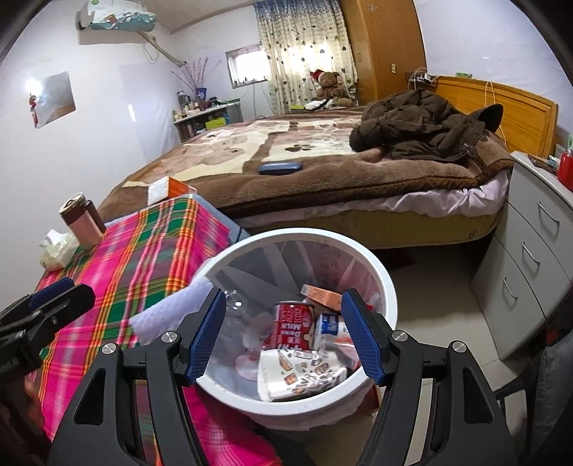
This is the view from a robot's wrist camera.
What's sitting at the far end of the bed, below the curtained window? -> A brown teddy bear.
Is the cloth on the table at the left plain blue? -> No, it's a multicolored plaid.
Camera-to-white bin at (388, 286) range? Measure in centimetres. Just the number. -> 20.3
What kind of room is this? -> A bedroom.
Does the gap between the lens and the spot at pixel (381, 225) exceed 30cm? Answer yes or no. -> yes
